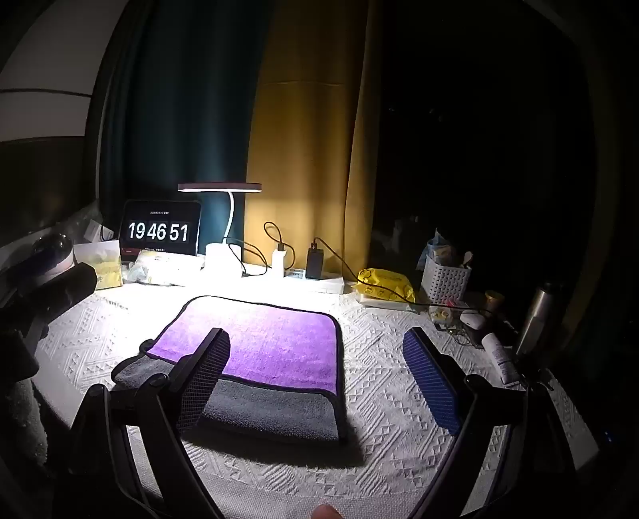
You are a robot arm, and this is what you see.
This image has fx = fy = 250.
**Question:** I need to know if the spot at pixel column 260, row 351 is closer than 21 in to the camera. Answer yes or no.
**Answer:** Yes

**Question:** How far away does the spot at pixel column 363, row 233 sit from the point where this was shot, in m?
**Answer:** 0.603 m

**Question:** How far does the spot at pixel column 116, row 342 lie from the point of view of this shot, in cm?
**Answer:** 29.0 cm

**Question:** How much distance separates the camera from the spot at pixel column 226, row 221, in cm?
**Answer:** 62.6 cm

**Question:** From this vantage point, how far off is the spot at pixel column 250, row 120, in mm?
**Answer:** 539 mm

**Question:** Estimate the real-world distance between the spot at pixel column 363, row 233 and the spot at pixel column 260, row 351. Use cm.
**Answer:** 38.1 cm

